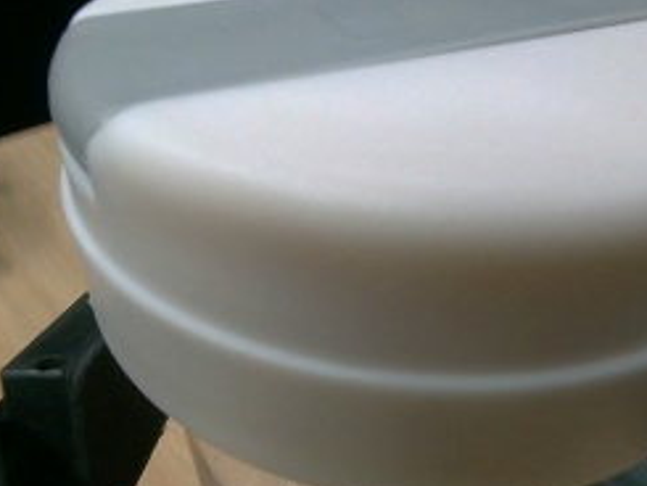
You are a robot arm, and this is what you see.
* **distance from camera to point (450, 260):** 0.04 m.
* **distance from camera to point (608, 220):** 0.04 m.
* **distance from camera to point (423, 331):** 0.04 m.
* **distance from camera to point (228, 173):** 0.04 m.
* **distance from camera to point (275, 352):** 0.05 m.
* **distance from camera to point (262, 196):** 0.04 m.
